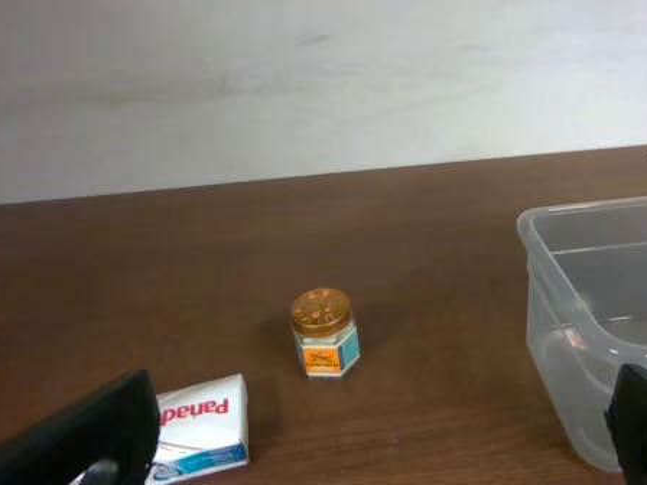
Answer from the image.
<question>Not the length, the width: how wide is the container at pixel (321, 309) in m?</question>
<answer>0.040</answer>
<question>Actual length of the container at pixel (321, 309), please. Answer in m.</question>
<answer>0.060</answer>
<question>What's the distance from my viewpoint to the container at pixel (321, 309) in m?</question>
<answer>0.305</answer>
